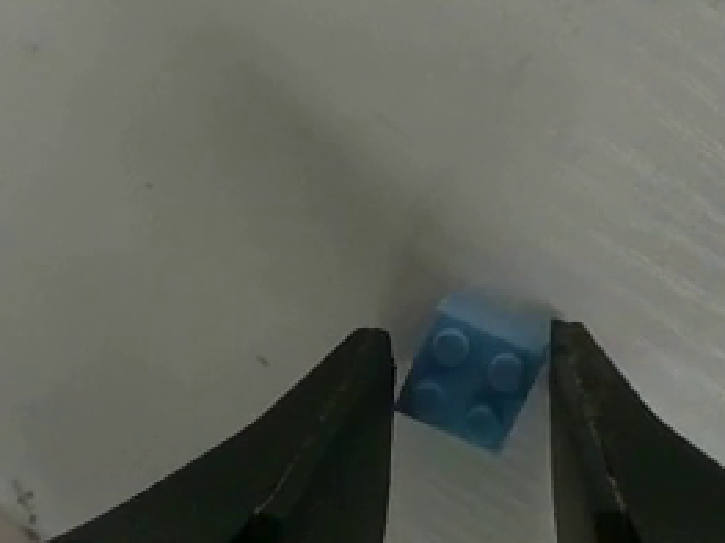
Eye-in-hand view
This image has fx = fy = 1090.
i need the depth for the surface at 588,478 9.3cm
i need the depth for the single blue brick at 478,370 15.0cm
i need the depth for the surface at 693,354 14.7cm
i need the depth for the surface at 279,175 15.5cm
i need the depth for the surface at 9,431 17.5cm
